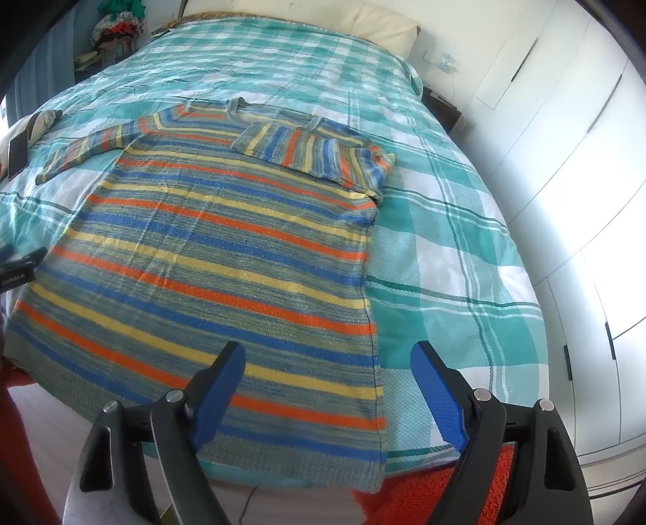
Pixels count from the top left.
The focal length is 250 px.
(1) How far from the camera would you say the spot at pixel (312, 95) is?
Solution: 49.5 cm
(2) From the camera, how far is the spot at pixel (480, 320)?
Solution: 24.7 cm
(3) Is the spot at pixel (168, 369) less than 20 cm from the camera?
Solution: yes
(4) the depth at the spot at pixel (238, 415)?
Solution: 14.4 cm
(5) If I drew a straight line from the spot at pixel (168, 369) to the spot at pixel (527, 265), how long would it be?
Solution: 129.1 cm
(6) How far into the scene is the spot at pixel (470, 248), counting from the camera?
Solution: 31.8 cm
